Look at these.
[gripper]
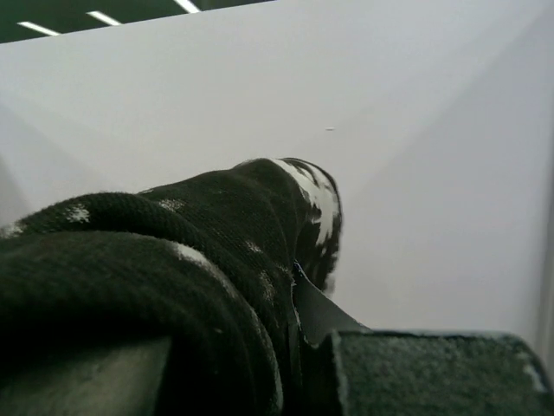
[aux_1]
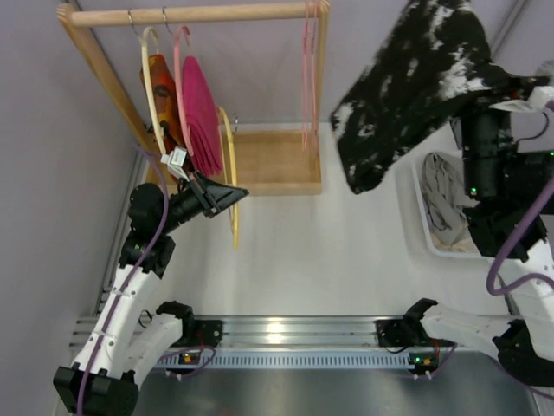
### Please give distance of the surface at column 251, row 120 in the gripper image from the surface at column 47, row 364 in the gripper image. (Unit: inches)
26.0 in

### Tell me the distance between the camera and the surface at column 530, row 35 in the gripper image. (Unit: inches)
22.0 in or so.

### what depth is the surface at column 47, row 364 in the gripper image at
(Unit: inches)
Maybe 1.2 in.

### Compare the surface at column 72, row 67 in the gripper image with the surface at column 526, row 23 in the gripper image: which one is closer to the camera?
The surface at column 526, row 23 in the gripper image is in front.

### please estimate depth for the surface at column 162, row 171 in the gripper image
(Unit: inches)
Somewhere near 28.3 in.

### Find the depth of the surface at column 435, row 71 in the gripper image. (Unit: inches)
Roughly 23.2 in from the viewpoint.

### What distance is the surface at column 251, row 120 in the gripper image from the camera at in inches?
The surface at column 251, row 120 in the gripper image sits about 26.1 in away.

